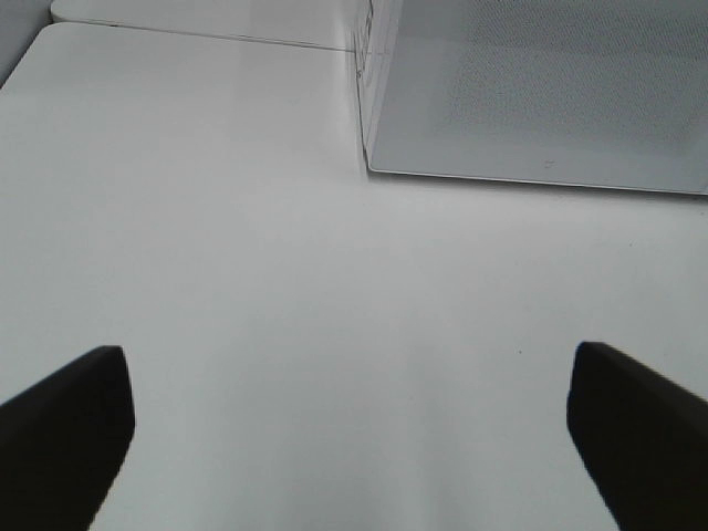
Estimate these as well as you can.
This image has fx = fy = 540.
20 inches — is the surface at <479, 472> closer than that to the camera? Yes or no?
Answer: Yes
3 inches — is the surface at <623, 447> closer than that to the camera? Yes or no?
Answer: No
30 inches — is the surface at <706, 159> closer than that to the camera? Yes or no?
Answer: Yes
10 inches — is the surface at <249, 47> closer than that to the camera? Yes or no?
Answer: No
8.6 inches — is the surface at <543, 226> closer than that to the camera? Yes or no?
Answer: No
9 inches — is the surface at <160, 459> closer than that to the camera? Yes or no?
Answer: No
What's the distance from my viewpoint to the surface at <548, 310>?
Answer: 16.6 inches
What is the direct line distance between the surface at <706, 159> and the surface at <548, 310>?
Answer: 8.5 inches
